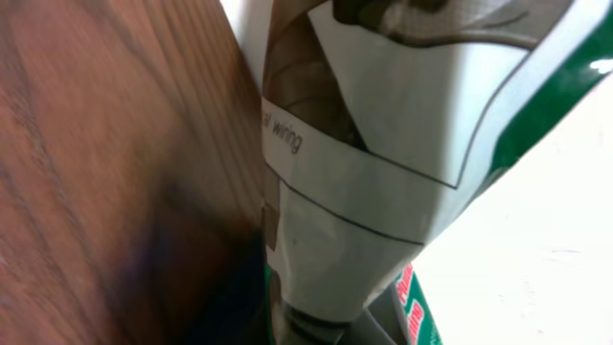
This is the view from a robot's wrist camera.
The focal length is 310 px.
[request] What's the straight distance from the spot at pixel 247,219 over to the spot at pixel 249,174 (centimeters)?
[reply] 3.1 cm.
[request] Need the farther of the spot at pixel 102,132 and the spot at pixel 247,219 from the camera.
[reply] The spot at pixel 247,219.
[request] Which is nearer to us in this shot, the spot at pixel 249,174 or the spot at pixel 70,244?
[reply] The spot at pixel 70,244.
[request] I'd like the distance from the camera to the spot at pixel 78,157. Give it in centimeters.
[reply] 13.9 cm.
[request] How far away from the viewer does the spot at pixel 244,189 sit (centimeters)?
[reply] 21.2 cm.
